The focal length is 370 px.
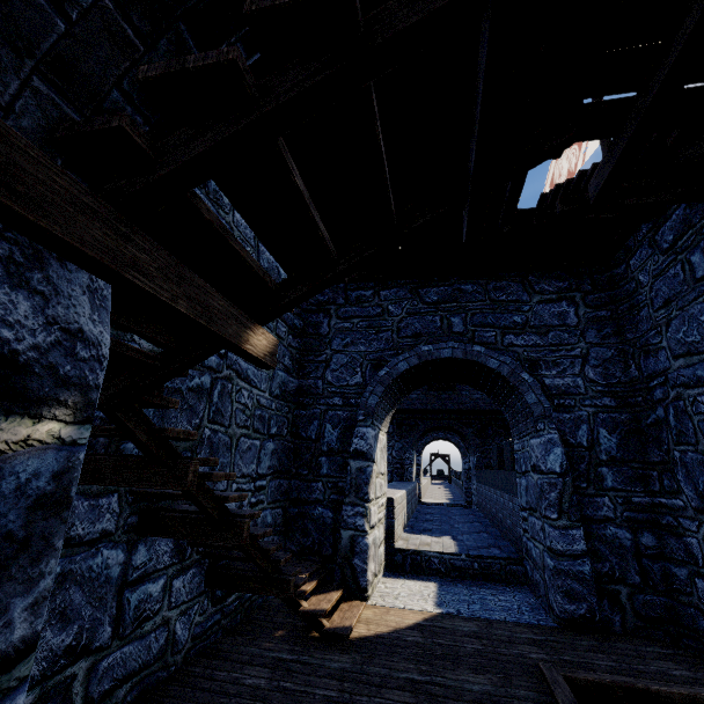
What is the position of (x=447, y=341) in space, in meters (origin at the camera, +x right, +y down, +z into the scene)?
(1.82, -0.22, 7.07)

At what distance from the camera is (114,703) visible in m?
3.22

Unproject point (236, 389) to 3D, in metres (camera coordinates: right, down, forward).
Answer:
(-1.64, 0.53, 5.28)

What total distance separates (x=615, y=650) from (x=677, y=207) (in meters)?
5.83

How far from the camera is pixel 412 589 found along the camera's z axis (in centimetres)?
684

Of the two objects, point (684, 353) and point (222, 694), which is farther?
point (684, 353)

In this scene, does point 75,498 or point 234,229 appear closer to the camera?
point 75,498

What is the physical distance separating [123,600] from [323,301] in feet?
19.1

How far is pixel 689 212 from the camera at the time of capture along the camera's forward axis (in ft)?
15.5

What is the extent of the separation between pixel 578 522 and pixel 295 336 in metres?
5.69

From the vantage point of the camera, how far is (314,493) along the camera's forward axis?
6.79 m

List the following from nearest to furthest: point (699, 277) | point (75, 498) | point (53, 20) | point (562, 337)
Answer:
point (53, 20)
point (75, 498)
point (699, 277)
point (562, 337)

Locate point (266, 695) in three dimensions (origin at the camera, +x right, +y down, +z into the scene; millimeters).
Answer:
(-817, 3292, 3596)

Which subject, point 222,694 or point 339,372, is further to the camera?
point 339,372

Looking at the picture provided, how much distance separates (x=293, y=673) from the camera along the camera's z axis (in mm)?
3985

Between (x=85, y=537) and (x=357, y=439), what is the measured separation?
169 inches

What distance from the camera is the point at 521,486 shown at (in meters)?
7.45

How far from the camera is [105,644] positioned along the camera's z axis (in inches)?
124

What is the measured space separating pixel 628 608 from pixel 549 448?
2369 mm

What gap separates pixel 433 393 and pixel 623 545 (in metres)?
12.6

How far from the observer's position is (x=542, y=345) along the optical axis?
21.9ft

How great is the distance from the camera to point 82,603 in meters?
2.96

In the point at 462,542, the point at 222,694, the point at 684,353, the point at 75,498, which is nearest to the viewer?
the point at 75,498
